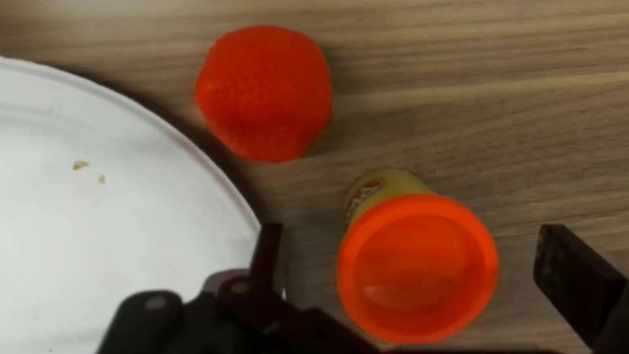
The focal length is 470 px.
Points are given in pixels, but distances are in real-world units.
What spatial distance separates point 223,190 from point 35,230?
0.280 ft

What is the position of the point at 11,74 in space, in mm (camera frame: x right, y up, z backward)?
(-100, 34, -158)

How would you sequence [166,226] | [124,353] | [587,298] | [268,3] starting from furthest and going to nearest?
[166,226], [268,3], [587,298], [124,353]

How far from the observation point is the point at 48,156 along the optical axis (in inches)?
7.27

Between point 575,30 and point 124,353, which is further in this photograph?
point 575,30

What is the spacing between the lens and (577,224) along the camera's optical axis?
206 millimetres

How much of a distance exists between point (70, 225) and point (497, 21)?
0.616 ft

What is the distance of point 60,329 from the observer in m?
0.212

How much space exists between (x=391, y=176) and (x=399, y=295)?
0.157ft

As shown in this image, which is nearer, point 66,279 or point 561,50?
point 561,50

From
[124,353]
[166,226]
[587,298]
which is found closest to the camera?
[124,353]

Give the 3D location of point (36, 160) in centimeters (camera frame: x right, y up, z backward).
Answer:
(-10.8, 0.6, -18.5)

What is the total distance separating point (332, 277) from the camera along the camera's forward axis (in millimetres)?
211

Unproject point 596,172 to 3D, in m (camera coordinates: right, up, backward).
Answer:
(0.120, 0.002, -0.198)

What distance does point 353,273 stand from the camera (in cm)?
14.9

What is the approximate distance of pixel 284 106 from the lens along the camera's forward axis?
0.143 metres

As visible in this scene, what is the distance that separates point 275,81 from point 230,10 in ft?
0.163

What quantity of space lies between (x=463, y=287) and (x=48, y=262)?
168 millimetres

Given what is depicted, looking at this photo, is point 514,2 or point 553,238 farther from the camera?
point 514,2

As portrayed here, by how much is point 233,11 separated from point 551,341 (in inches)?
8.15

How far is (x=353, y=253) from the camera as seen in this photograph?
14.7 centimetres

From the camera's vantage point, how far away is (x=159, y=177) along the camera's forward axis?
18.0cm

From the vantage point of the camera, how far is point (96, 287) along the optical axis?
0.206 meters
